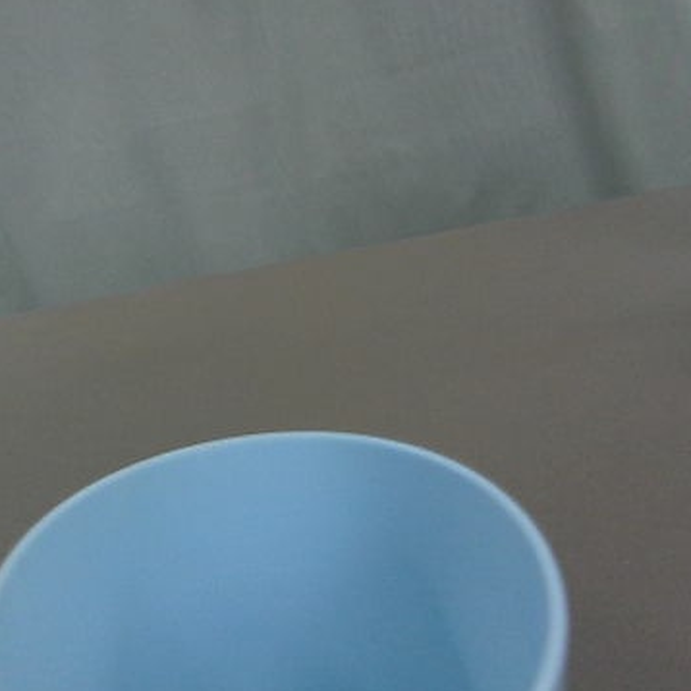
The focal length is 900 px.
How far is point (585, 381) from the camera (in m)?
0.332
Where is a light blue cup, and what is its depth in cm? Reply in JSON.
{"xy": [282, 566], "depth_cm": 18.7}
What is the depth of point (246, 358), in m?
0.435
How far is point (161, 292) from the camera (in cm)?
59.4
